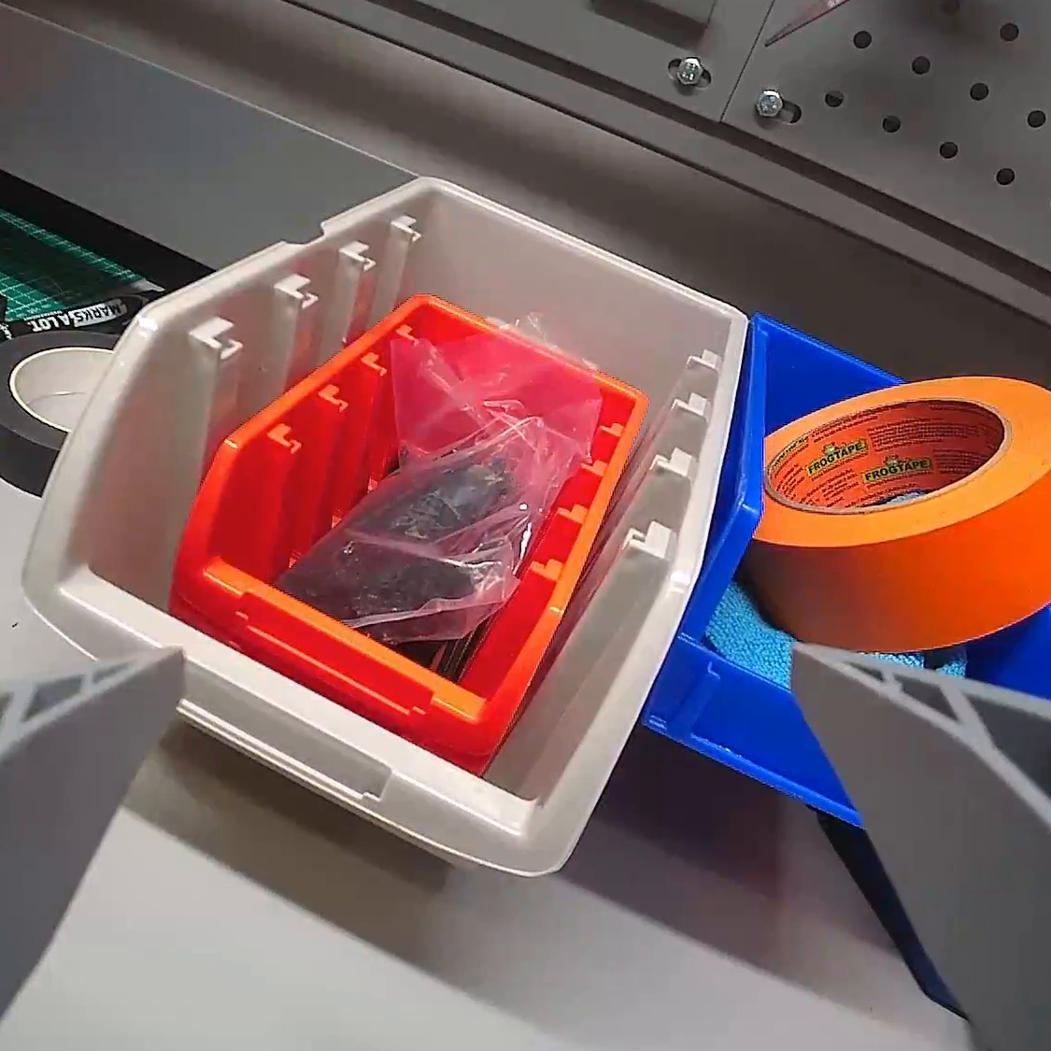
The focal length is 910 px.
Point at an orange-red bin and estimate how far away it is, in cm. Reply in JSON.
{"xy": [342, 661], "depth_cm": 24.8}
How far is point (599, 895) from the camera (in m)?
0.295
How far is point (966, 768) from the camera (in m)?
0.075
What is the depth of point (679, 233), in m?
0.406
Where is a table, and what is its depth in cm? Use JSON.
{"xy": [216, 1048], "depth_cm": 21.2}
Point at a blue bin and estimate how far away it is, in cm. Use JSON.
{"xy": [733, 701], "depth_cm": 22.7}
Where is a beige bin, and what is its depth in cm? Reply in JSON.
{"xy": [342, 739], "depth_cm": 20.9}
